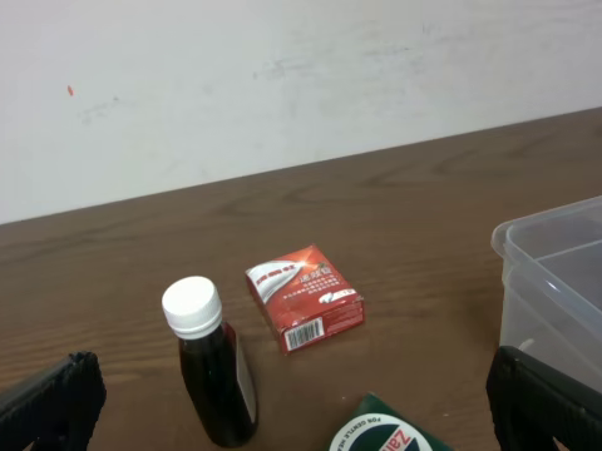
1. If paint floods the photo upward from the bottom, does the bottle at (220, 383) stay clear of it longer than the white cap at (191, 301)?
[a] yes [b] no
b
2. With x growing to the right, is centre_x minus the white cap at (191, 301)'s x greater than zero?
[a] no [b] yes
b
